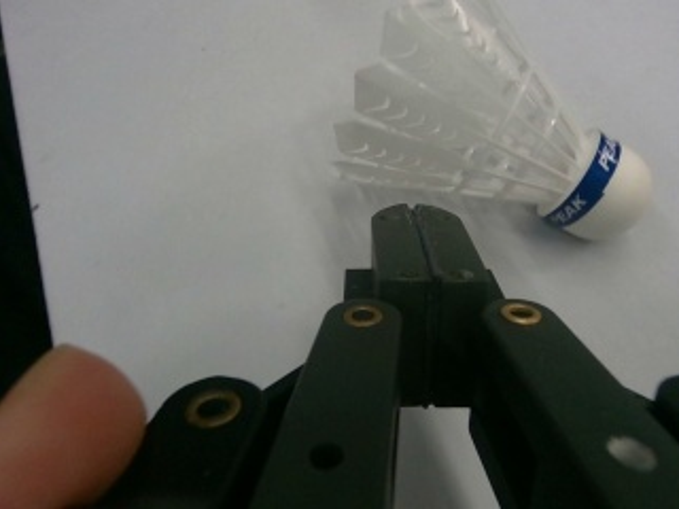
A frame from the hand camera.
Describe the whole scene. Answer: A black gripper with closed jaws reaches over a plain white surface. Just beyond it lies a white shuttlecock with a blue band marked PEAK. A fingertip shows at the lower left, and a dark area runs along the left edge.
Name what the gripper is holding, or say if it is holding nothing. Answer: Nothing; its jaws are closed and empty
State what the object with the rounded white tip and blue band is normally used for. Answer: Playing badminton
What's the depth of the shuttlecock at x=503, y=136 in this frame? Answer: ~99 millimeters
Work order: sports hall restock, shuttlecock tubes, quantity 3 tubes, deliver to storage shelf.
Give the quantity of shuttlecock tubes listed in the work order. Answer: 3 tubes
